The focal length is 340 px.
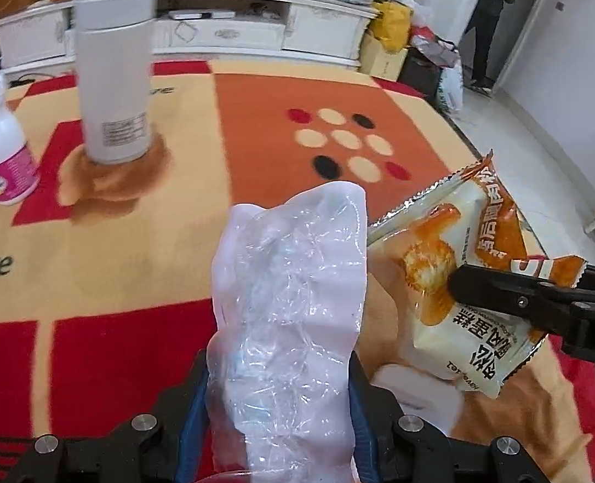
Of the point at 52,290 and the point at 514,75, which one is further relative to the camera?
the point at 514,75

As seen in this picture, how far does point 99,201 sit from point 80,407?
15.5 centimetres

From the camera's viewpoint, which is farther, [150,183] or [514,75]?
[514,75]

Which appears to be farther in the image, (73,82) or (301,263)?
(73,82)

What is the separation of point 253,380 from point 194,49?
1679 mm

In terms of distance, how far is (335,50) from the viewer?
5.109 ft

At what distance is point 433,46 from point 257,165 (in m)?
1.803

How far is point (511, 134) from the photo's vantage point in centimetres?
212.8

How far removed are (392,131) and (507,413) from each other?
13.12 inches

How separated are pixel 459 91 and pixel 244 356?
85.94 inches

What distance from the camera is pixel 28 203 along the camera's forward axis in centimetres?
21.1

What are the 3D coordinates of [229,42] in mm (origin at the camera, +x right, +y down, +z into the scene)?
(-309, -974, 1409)

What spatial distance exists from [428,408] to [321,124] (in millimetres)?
305

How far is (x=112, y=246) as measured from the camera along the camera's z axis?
206 mm

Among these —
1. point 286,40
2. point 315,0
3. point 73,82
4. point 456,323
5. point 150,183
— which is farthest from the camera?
point 286,40

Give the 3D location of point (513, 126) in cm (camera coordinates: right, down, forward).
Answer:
(181.2, -101.8, 230.9)

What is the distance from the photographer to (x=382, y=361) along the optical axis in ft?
0.643

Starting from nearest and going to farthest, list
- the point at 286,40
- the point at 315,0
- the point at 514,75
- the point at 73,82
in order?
the point at 73,82 < the point at 315,0 < the point at 286,40 < the point at 514,75

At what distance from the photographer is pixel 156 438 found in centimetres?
6.6

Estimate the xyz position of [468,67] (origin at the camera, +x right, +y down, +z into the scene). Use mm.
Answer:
(2023, -2099, 3240)

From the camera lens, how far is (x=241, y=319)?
0.097 metres

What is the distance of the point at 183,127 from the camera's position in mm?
308

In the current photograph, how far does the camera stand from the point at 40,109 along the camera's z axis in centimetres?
30.0
